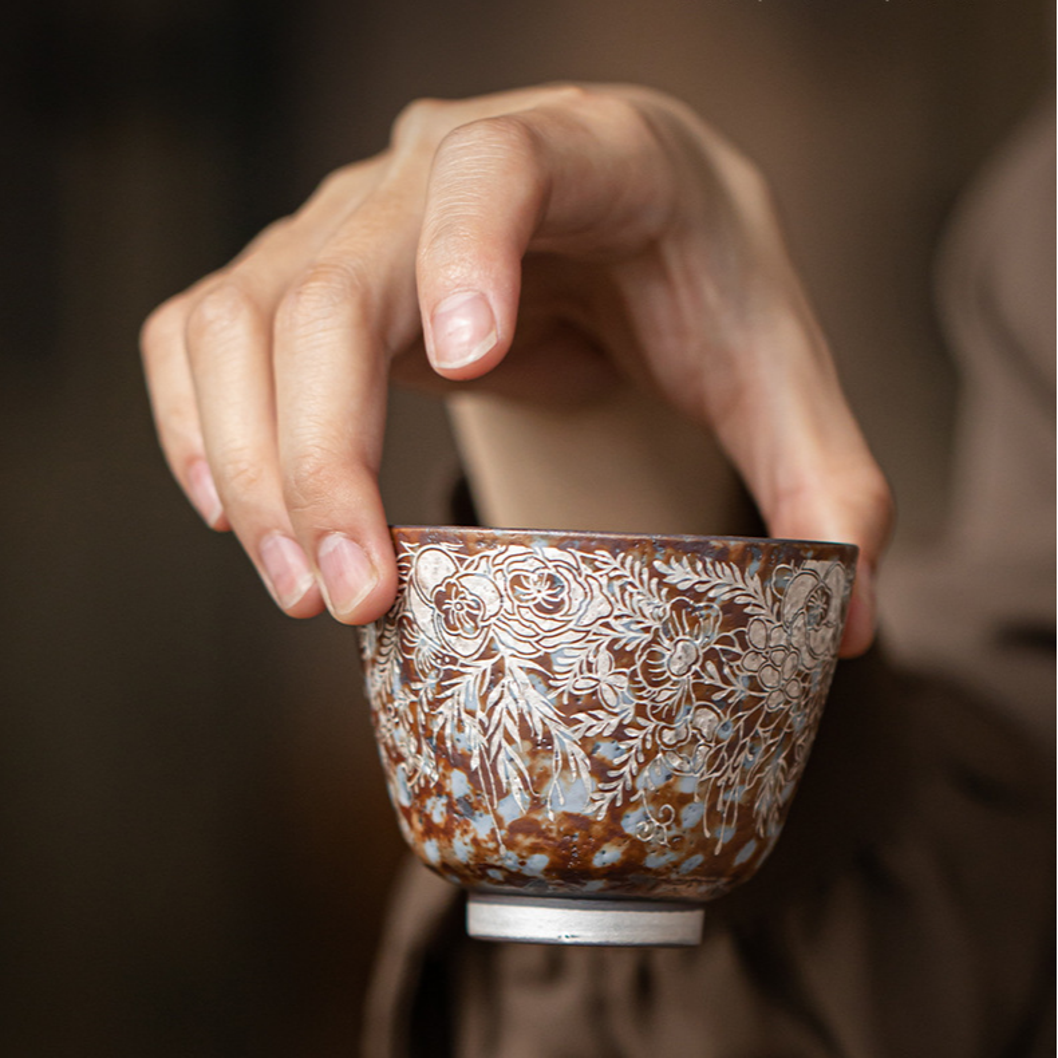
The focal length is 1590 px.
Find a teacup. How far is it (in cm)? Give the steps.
Location: (599, 719)
Opposite edges: (386, 780), (836, 647)
Size in the image = √((836 − 386)² + (780 − 647)²) = 469 px
Physical size ≈ 6.8 cm
Distance = focal length × physical size / size in the image = 1590 × 6.8 / 469 = 23.1 cm
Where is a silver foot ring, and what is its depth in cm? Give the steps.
Location: (581, 920)
Opposite edges: (466, 915), (699, 926)
Size in the image = √((699 − 466)² + (926 − 915)²) = 233 px
Physical size ≈ 3.6 cm
Distance = focal length × physical size / size in the image = 1590 × 3.6 / 233 = 24.6 cm
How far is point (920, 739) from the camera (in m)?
0.334
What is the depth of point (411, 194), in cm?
29.7
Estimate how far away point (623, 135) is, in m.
0.298
